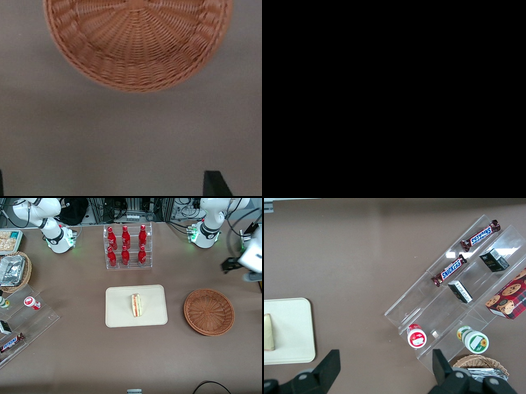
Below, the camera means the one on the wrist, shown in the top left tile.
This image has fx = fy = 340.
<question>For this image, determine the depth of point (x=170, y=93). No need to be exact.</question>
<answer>0.62 m</answer>
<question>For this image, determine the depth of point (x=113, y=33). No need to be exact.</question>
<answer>0.58 m</answer>
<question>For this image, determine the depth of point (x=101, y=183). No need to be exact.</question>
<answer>0.70 m</answer>
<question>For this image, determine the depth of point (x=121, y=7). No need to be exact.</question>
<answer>0.56 m</answer>
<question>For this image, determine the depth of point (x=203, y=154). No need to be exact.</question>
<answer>0.66 m</answer>
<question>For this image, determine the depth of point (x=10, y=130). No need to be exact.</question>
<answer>0.68 m</answer>
